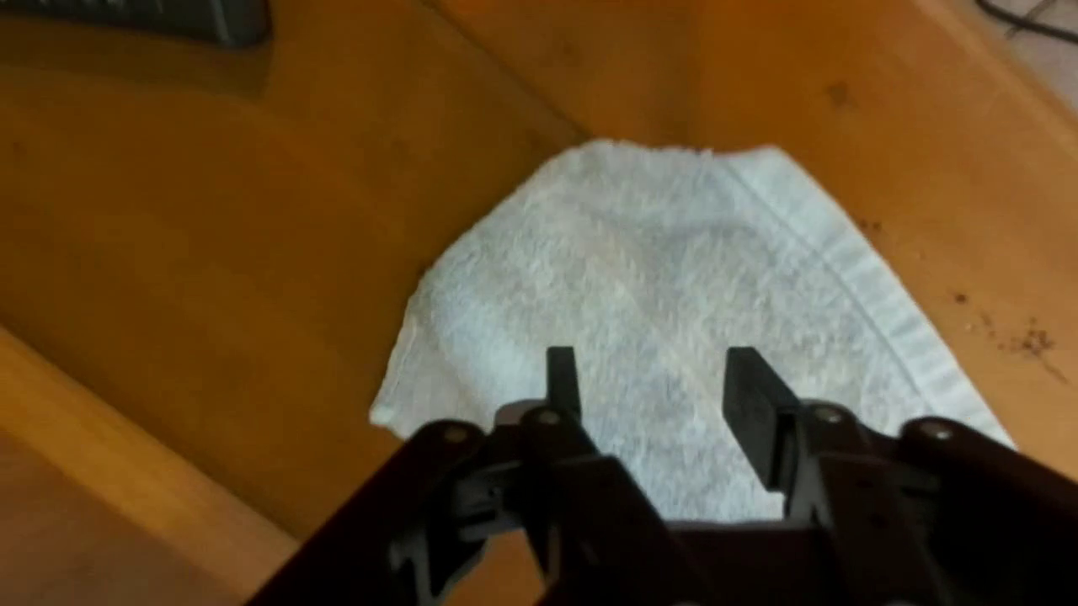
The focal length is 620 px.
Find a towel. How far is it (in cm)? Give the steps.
Pixel: (660, 255)
Opposite edges: (448, 249), (994, 417)
Span in pixels = √((994 − 448)² + (417 − 249)²) = 571 px
Real span ≈ 19.2 cm
Depth = focal length × real span ÷ span in pixels = 620 × 19.2 ÷ 571 = 20.8 cm
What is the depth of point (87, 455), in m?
0.331
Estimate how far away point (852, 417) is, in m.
0.125
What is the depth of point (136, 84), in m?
0.237
